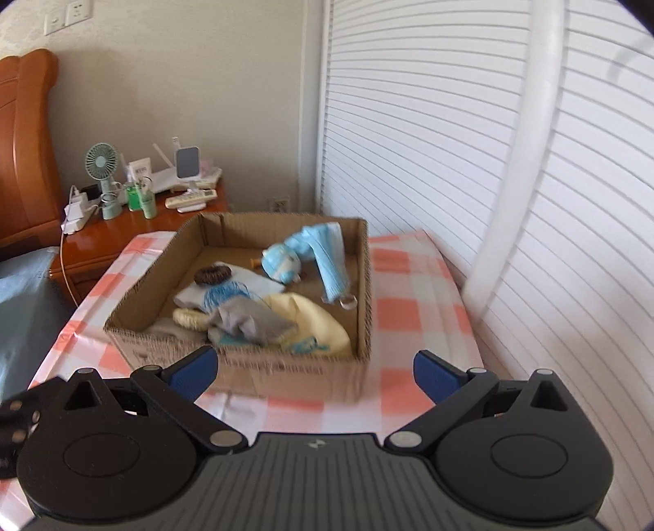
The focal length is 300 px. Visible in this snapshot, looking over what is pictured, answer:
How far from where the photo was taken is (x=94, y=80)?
0.58 m

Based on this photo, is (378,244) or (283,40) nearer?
(378,244)

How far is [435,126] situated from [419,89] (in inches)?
3.34

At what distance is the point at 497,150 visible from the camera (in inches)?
13.31

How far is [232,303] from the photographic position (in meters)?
0.32

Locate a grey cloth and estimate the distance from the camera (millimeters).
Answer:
[249, 322], 298 millimeters

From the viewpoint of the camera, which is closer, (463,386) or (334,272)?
(463,386)

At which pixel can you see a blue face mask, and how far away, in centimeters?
[327, 253], 35.8 centimeters

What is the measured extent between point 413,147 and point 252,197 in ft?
2.22

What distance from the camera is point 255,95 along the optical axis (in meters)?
0.83

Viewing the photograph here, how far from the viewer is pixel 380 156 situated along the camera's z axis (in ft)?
2.11

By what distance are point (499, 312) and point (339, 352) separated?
0.24 m

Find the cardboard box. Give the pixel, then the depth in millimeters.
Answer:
(282, 363), 237 millimeters

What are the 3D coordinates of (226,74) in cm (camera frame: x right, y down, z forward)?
(-27.9, -63.3, 75.1)

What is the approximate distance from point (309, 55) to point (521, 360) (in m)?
0.98

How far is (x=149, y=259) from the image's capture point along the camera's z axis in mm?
460

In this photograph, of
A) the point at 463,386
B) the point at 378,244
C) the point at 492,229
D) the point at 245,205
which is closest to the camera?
the point at 463,386

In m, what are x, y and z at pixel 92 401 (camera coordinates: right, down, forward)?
(-0.068, 0.037, 0.069)

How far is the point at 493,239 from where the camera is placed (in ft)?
1.13

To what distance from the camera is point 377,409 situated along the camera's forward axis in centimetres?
27.7
